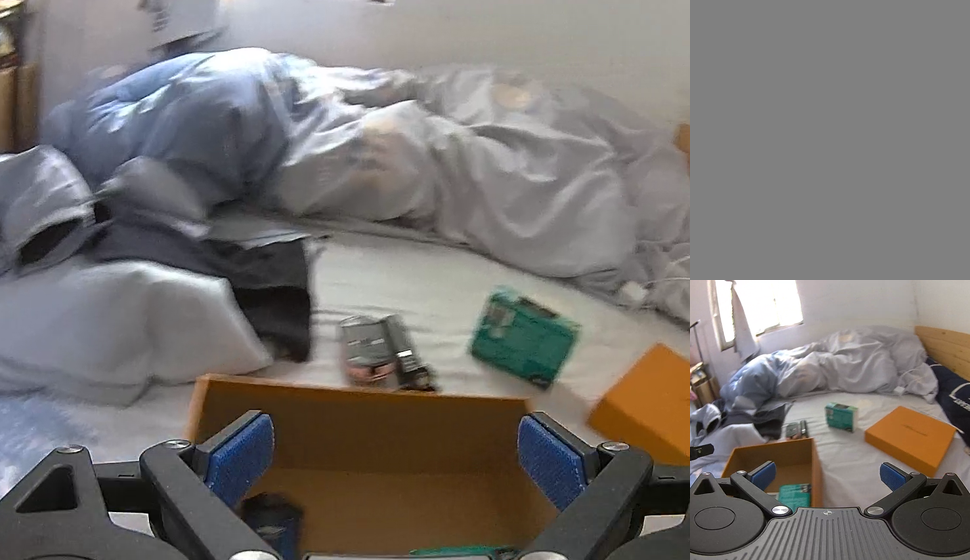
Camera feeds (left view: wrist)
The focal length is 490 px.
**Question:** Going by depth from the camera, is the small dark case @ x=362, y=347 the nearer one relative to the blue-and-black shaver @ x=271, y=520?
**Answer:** No.

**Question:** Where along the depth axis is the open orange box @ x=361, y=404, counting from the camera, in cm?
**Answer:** It's about 41.3 cm away.

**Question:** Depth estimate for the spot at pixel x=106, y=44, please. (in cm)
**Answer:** Somewhere near 124.9 cm.

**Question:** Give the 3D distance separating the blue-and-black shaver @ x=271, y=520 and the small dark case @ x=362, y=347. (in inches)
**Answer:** roughly 11.2 in

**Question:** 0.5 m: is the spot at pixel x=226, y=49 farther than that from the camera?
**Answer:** Yes.

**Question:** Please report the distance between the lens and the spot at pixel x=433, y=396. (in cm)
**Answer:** 41.3 cm.

